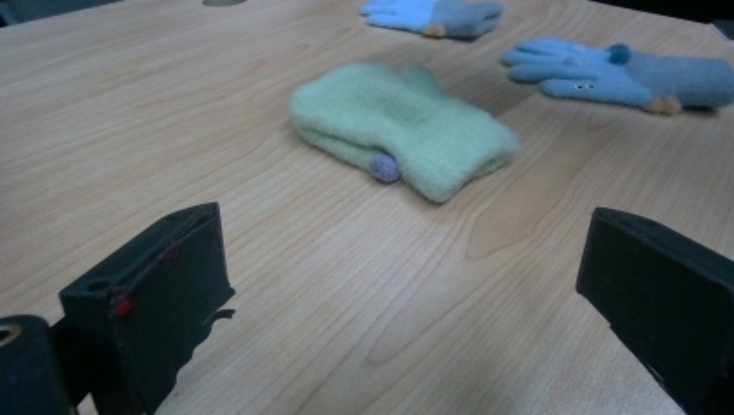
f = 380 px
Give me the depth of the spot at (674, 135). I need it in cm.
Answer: It's roughly 21 cm from the lens.
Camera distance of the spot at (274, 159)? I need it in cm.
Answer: 20 cm, roughly.
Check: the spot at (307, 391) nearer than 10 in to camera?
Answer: Yes
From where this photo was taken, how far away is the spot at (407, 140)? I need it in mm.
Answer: I'd estimate 183 mm.
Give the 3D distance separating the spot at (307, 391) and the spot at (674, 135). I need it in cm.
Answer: 24 cm or so.
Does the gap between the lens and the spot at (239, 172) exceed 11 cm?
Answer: Yes
